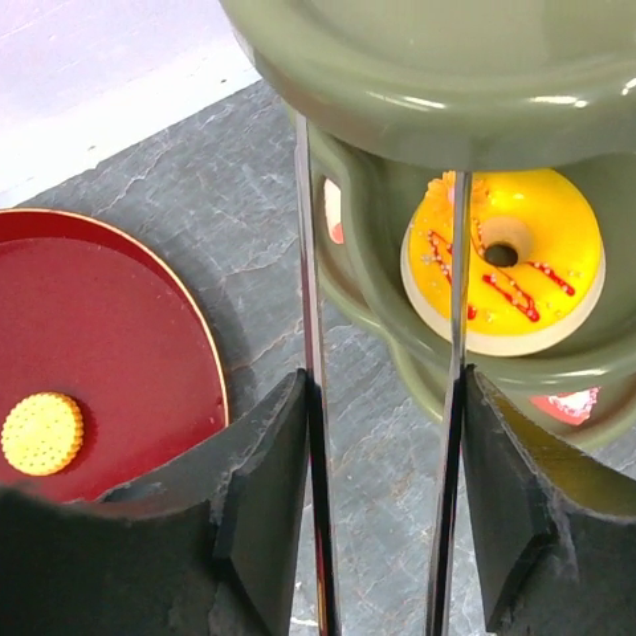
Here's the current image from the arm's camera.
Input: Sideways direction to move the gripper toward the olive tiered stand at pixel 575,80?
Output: right
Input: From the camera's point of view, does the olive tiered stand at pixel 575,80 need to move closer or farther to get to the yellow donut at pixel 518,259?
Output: farther
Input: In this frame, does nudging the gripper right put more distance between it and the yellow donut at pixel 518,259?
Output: no
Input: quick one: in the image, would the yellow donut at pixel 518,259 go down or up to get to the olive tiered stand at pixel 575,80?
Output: up
